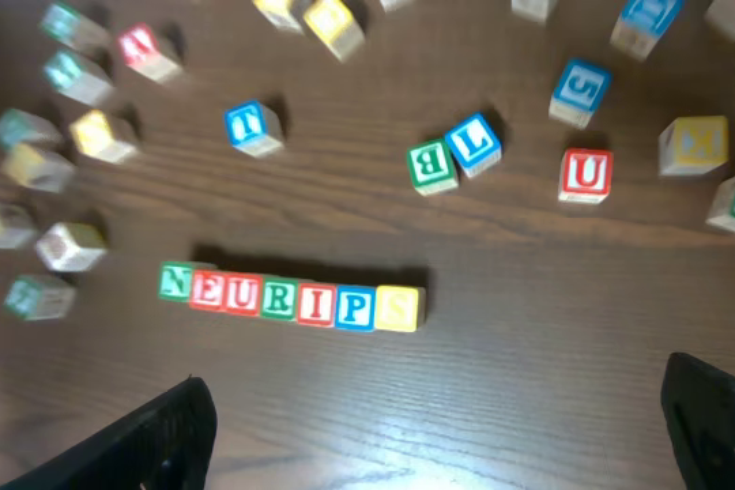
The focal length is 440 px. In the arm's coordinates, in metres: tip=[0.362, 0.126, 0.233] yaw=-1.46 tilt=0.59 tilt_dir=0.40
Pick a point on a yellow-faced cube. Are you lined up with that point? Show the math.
Yellow-faced cube: at (396, 315)
Going straight down, the gripper lands at: (487, 332)
Error right in the image ≈ -0.061 m
Error up in the image ≈ 0.014 m
Image right, in the arm's axes = (cos(yaw), sin(yaw)) = (cos(-1.46), sin(-1.46)) = (0.111, -0.994)
Image up, in the arm's axes = (-sin(yaw), cos(yaw)) = (0.994, 0.111)
Move = error right × image right + error up × image up = -0.061 × (0.111, -0.994) + 0.014 × (0.994, 0.111) = (0.007, 0.062) m
Goal = tip + move = (0.362, 0.126) + (0.007, 0.062) = (0.369, 0.188) m
Distance to move = √(0.007² + 0.062²) = 0.062 m
Lined up (within 0.02 m)? 0.062 ≥ 0.02, so no
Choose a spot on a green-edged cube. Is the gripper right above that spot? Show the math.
Green-edged cube: at (433, 177)
Going straight down, the gripper lands at: (487, 332)
Error right in the image ≈ -0.033 m
Error up in the image ≈ 0.109 m
Image right, in the arm's axes = (cos(yaw), sin(yaw)) = (cos(-1.46), sin(-1.46)) = (0.111, -0.994)
Image up, in the arm's axes = (-sin(yaw), cos(yaw)) = (0.994, 0.111)
Move = error right × image right + error up × image up = -0.033 × (0.111, -0.994) + 0.109 × (0.994, 0.111) = (0.105, 0.045) m
Goal = tip + move = (0.362, 0.126) + (0.105, 0.045) = (0.467, 0.171) m
Distance to move = √(0.105² + 0.045²) = 0.114 m
Lined up (within 0.02 m)? 0.114 ≥ 0.02, so no
